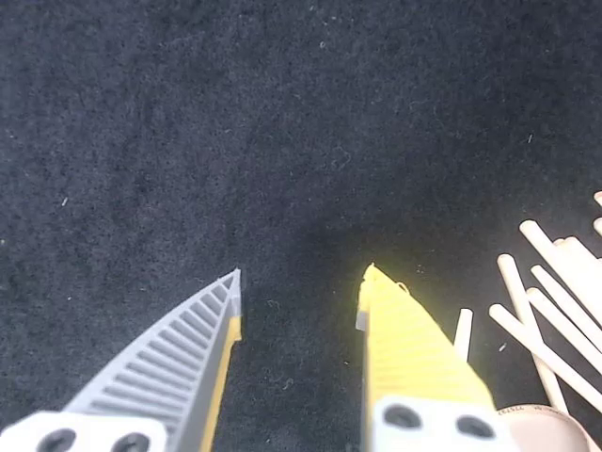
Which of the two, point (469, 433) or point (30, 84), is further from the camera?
point (30, 84)

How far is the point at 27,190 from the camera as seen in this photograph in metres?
0.144

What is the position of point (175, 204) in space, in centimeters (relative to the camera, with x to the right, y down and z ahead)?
(-3.9, -0.5, 14.7)

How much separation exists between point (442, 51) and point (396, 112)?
0.078 ft

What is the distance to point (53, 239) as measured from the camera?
0.488ft

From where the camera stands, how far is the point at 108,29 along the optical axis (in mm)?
134

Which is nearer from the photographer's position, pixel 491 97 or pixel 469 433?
pixel 469 433

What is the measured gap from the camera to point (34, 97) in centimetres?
13.8

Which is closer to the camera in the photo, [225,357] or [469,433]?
[469,433]

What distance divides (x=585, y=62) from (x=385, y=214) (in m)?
0.083

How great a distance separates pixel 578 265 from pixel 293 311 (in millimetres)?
105

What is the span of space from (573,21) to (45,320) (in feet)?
0.686

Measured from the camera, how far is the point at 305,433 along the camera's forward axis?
17.1 cm

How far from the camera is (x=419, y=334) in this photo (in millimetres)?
102

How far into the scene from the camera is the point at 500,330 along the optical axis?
16.5 centimetres

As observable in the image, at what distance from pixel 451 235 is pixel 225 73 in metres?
0.097

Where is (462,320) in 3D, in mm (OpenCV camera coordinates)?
(65, 38, 163)

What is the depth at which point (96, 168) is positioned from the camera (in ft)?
0.471

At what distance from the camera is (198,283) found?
0.507ft

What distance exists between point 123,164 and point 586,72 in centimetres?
15.9

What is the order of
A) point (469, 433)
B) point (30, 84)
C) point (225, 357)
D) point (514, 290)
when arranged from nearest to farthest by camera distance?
point (469, 433), point (225, 357), point (30, 84), point (514, 290)

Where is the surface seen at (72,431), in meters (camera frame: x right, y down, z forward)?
(-0.036, 0.035, 0.070)

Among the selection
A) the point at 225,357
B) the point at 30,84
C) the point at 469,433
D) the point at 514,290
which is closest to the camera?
the point at 469,433
